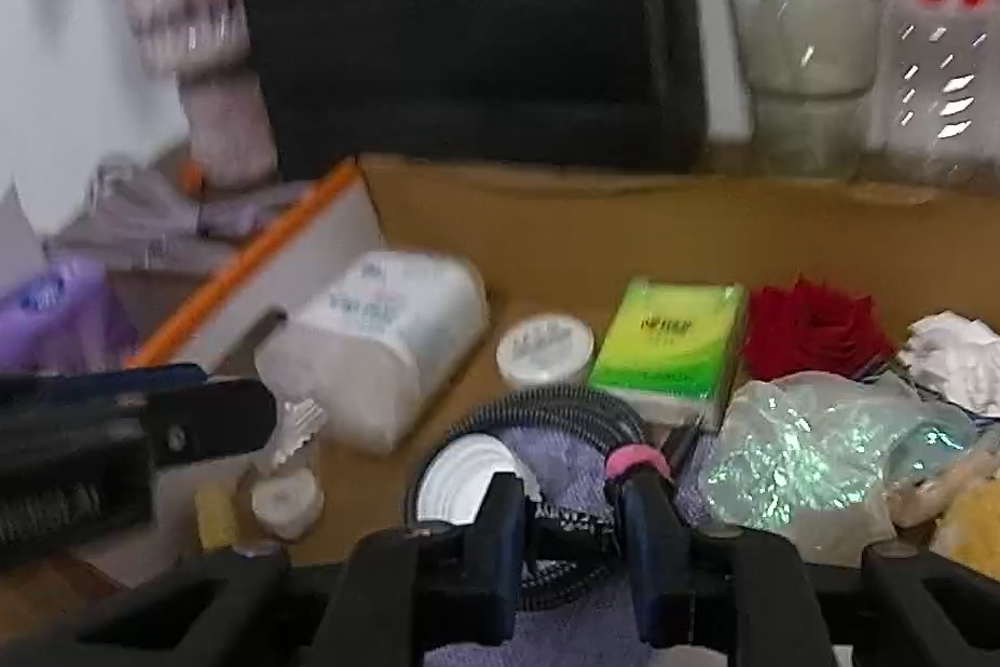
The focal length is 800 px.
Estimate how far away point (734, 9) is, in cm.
41.6
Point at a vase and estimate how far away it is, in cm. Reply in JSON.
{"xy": [188, 12], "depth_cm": 46.2}
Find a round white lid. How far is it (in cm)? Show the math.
Location: (540, 345)
Opposite edges: (496, 356), (594, 344)
Size in the image = √((594 - 496)² + (356 - 344)²) = 99 px
Physical size ≈ 4.1 cm
Depth = focal length × physical size / size in the image = 800 × 4.1 / 99 = 33.1 cm
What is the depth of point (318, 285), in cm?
34.4
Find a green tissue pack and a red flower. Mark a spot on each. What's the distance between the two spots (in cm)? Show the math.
Green tissue pack: at (667, 340), depth ≈ 30.8 cm
Red flower: at (812, 325), depth ≈ 28.7 cm
Gap in the image plane ≈ 5.3 cm
Depth gap = 30.8 - 28.7 = 2.1 cm
Distance = √(gap in the image plane² + depth gap²) = √(5.3² + 2.1²) = 5.7 cm
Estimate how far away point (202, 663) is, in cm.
6.2
